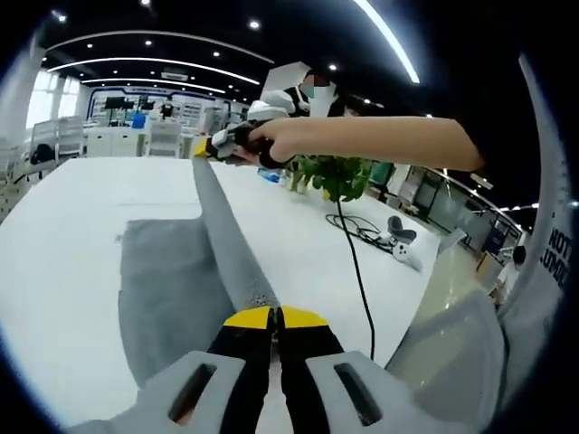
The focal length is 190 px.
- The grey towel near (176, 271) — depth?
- 27.1 cm.
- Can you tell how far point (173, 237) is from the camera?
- 34.4 cm.
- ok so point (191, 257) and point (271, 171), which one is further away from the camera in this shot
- Point (271, 171).
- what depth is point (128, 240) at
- 28.0 cm.
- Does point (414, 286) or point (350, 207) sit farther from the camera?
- Point (350, 207).
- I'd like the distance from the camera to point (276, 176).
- 99.6 cm.
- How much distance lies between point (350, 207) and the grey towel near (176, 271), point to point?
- 95.1 cm.
